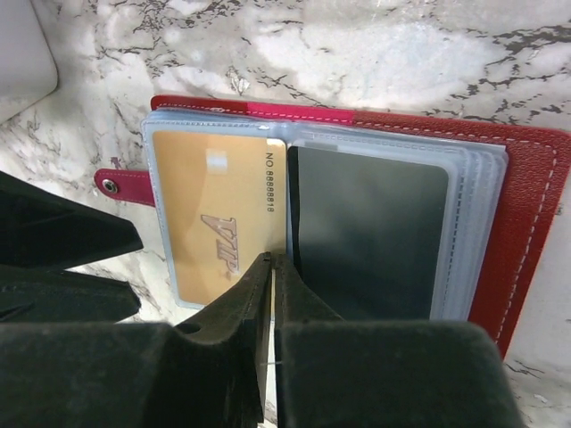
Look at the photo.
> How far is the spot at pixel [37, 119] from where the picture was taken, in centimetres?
That's 26 cm.
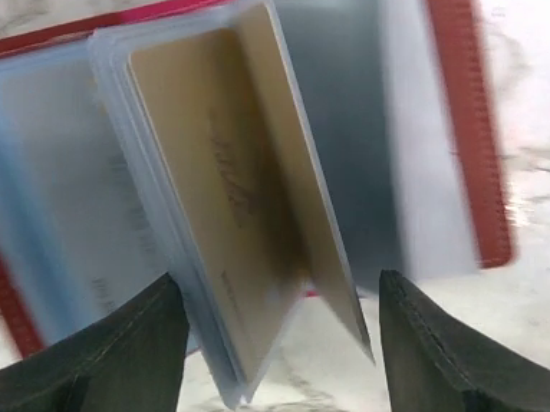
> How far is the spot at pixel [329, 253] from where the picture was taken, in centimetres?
That's 15 cm.
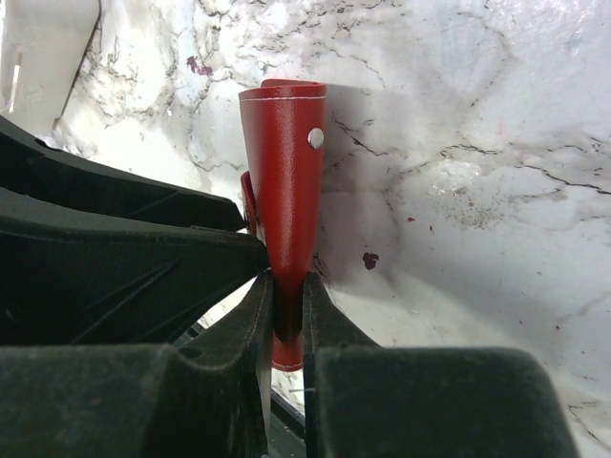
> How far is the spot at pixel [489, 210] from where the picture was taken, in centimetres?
That's 13 cm.
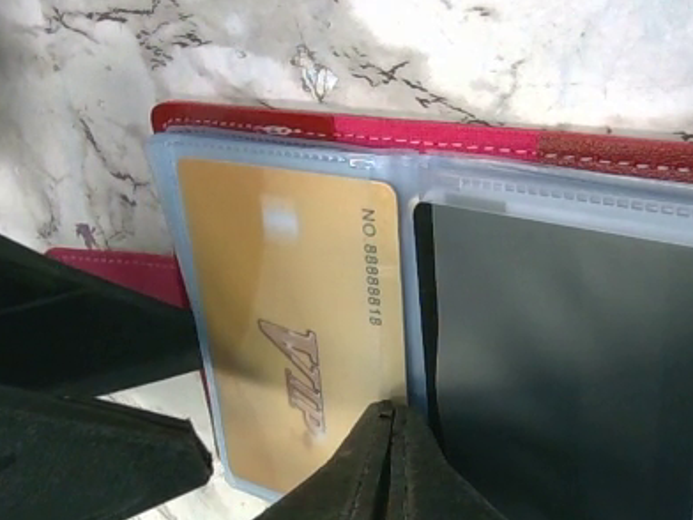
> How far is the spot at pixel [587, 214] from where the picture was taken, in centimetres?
That's 9 cm.
